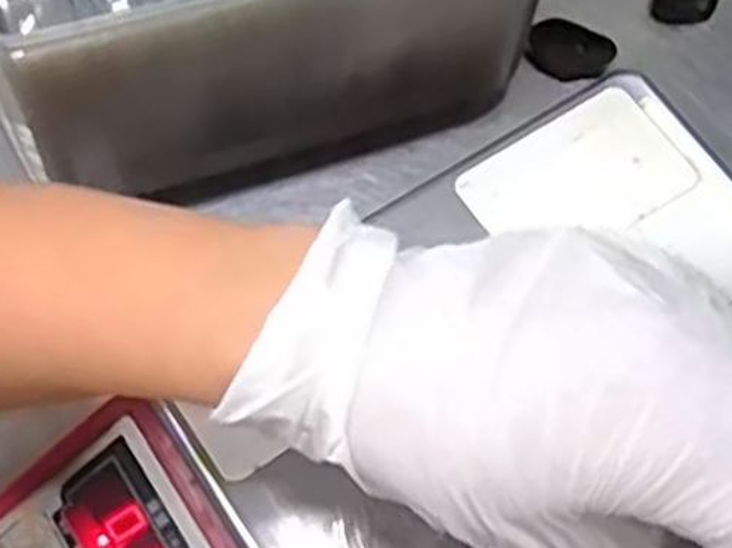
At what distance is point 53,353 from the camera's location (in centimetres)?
26.5

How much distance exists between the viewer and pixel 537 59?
0.520 m

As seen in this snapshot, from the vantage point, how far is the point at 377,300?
249 millimetres

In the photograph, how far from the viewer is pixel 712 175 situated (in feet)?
1.295

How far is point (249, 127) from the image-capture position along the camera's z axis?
0.457m

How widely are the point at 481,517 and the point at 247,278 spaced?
8.0 cm

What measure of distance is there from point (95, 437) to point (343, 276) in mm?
175

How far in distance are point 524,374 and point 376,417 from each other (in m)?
0.035

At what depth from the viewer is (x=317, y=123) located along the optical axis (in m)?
0.476

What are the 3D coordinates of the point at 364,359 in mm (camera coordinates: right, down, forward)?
(0, 20, 244)

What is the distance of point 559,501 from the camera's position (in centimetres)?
24.5

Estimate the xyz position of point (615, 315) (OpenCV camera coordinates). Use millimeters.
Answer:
(60, 10, 255)

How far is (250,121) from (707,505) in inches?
10.84

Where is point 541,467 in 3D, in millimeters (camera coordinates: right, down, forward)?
(40, 44, 241)

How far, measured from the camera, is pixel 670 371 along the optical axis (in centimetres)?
24.7

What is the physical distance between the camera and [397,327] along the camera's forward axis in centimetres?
24.6
